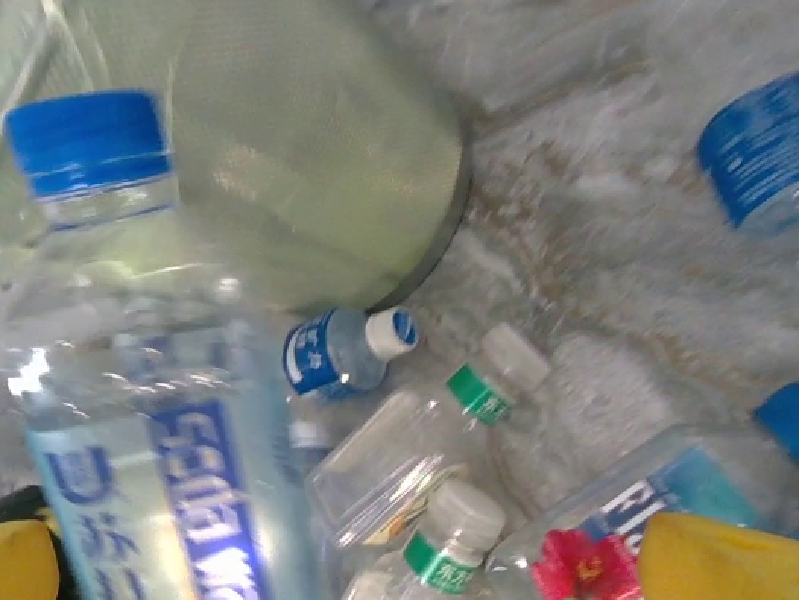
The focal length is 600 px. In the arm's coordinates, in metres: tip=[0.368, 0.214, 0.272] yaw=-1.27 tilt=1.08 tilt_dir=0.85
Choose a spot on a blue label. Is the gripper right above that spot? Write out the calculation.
Blue label: at (693, 485)
Where the gripper would land: (752, 561)
Gap right in the image ≈ -0.001 m
Gap up in the image ≈ 0.027 m
Image right, in the arm's axes = (cos(yaw), sin(yaw)) = (cos(-1.27), sin(-1.27)) = (0.296, -0.955)
Image up, in the arm's axes = (-sin(yaw), cos(yaw)) = (0.955, 0.296)
Move = gap right × image right + gap up × image up = -0.001 × (0.296, -0.955) + 0.027 × (0.955, 0.296) = (0.025, 0.009) m
New position = tip + move = (0.368, 0.214) + (0.025, 0.009) = (0.393, 0.223) m
Distance to move = √(0.025² + 0.009²) = 0.027 m
Lined up (within 0.02 m)? 0.027 ≥ 0.02, so no
